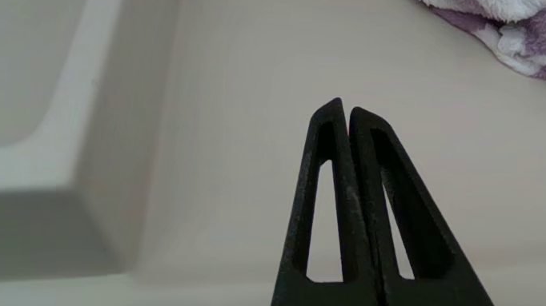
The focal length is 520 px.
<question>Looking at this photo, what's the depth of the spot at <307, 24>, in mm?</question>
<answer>291</answer>
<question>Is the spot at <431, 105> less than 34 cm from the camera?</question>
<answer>yes</answer>
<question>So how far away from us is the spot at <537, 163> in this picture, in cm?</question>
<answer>22.1</answer>
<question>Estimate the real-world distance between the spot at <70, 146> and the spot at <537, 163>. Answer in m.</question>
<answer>0.191</answer>
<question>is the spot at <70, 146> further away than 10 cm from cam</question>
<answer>yes</answer>
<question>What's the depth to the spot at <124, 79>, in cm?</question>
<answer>22.1</answer>
